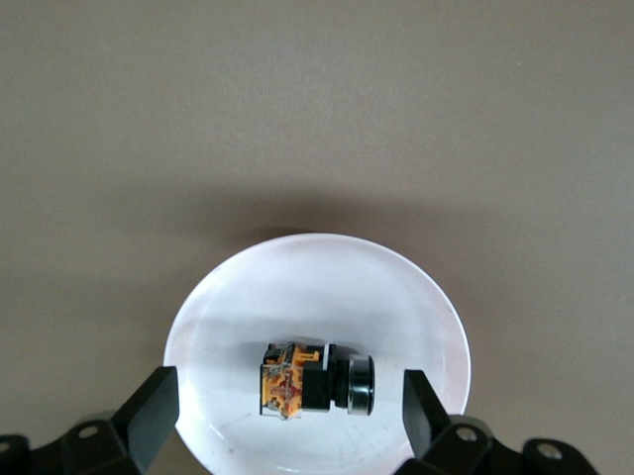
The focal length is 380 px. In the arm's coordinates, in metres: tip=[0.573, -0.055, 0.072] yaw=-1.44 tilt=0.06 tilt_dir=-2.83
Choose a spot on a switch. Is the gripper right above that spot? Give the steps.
Switch: at (312, 380)
Spot straight below the gripper: (299, 313)
Offset right in the picture ≈ 0.007 m
Offset up in the picture ≈ -0.030 m
Picture right, in the arm's axes = (cos(yaw), sin(yaw)) = (cos(-1.44), sin(-1.44)) = (0.130, -0.991)
Picture up, in the arm's axes = (-sin(yaw), cos(yaw)) = (0.991, 0.130)
Move = offset right × picture right + offset up × picture up = 0.007 × (0.130, -0.991) + (-0.030) × (0.991, 0.130) = (-0.029, -0.011) m
New position = tip + move = (0.573, -0.055) + (-0.029, -0.011) = (0.544, -0.066) m
Length of the move = √((-0.029)² + (-0.011)²) = 0.031 m
Lined up (within 0.02 m)? 0.031 ≥ 0.02, so no
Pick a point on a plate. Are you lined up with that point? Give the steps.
Plate: at (317, 282)
Spot straight below the gripper: (299, 313)
Offset right in the picture ≈ 0.011 m
Offset up in the picture ≈ 0.021 m
Picture right, in the arm's axes = (cos(yaw), sin(yaw)) = (cos(-1.44), sin(-1.44)) = (0.130, -0.991)
Picture up, in the arm's axes = (-sin(yaw), cos(yaw)) = (0.991, 0.130)
Move = offset right × picture right + offset up × picture up = 0.011 × (0.130, -0.991) + 0.021 × (0.991, 0.130) = (0.022, -0.008) m
New position = tip + move = (0.573, -0.055) + (0.022, -0.008) = (0.595, -0.063) m
Length of the move = √(0.022² + (-0.008)²) = 0.023 m
Lined up (within 0.02 m)? 0.023 ≥ 0.02, so no
